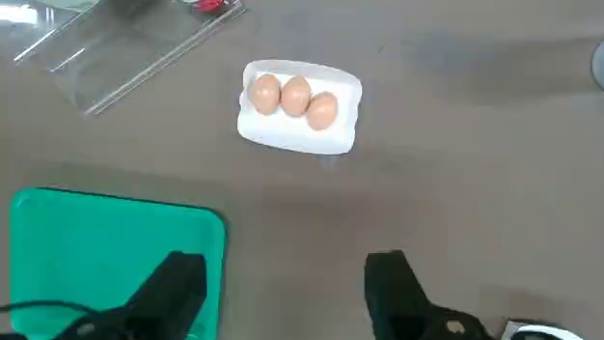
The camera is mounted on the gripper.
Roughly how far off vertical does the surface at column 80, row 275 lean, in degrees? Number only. 89
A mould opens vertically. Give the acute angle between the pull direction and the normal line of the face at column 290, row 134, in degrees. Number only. 15
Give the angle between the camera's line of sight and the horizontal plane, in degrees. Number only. 76
